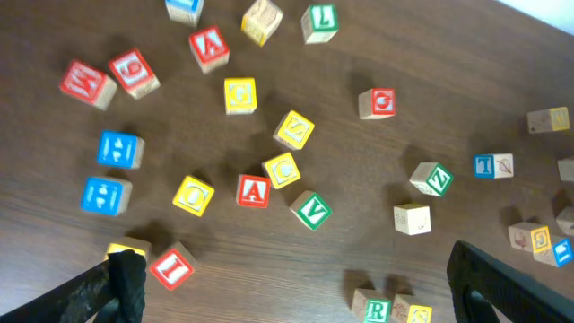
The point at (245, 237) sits 13 in from the camera.
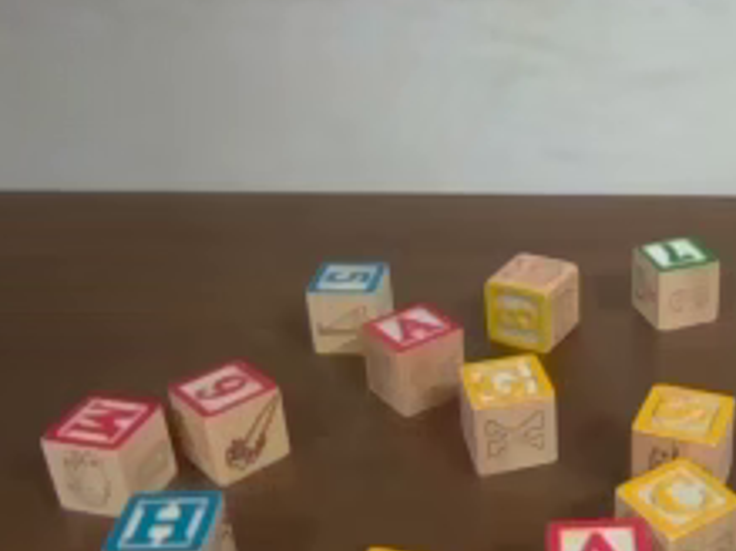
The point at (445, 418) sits 17 in from the camera.
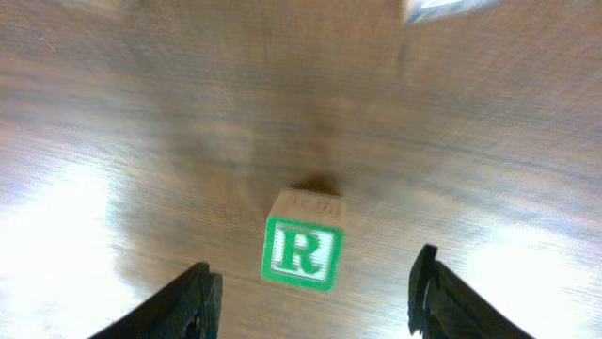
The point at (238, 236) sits 6 in from the camera.
